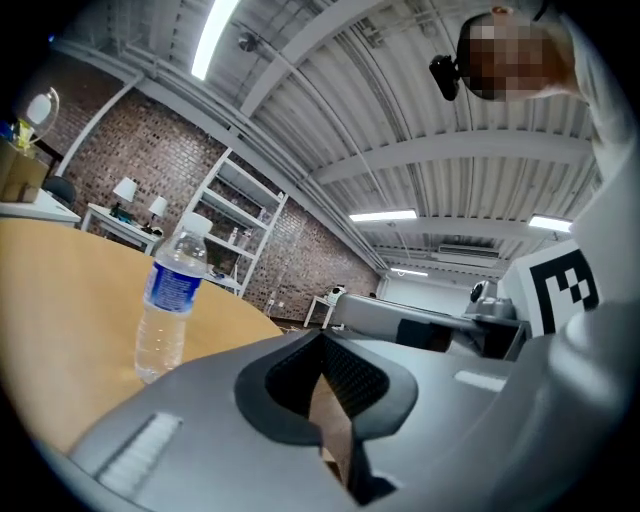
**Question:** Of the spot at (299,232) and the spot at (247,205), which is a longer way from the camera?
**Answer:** the spot at (299,232)

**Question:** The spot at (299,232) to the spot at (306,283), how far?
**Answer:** 1.17m

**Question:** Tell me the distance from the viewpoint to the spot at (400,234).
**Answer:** Around 3.11m.

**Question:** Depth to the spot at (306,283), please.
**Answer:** The spot at (306,283) sits about 3.39m away.

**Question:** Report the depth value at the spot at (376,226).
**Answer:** Estimated at 3.38m.

